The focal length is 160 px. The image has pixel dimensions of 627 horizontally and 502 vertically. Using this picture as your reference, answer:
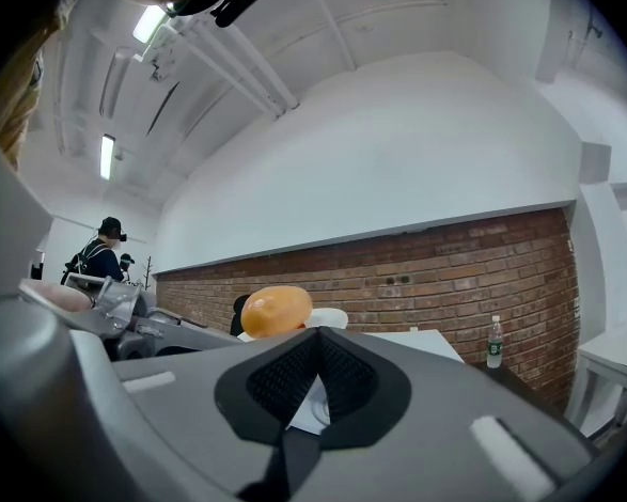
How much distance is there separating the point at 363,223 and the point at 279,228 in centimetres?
50.5

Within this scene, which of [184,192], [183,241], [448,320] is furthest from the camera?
[184,192]

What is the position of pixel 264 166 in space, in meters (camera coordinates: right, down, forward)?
(-0.402, -0.684, 1.187)

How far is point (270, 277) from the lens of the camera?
109.4 centimetres

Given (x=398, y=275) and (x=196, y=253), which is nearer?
(x=398, y=275)

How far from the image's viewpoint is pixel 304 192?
36.26 inches

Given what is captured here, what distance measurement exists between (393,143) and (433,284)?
0.75 m

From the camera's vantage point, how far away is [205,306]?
1.47 m

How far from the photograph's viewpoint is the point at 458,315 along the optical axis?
1.772ft

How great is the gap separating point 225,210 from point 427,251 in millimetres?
1533

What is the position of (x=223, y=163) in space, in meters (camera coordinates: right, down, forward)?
(-1.060, -1.012, 1.621)

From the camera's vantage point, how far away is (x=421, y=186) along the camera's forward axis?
0.61 m

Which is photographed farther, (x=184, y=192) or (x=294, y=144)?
(x=184, y=192)

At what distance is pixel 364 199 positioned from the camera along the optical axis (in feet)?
2.41

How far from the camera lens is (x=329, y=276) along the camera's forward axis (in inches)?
34.96

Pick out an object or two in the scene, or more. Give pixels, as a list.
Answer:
- bun (276, 311)

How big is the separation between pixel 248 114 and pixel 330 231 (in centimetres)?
185.0

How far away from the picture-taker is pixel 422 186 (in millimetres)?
606
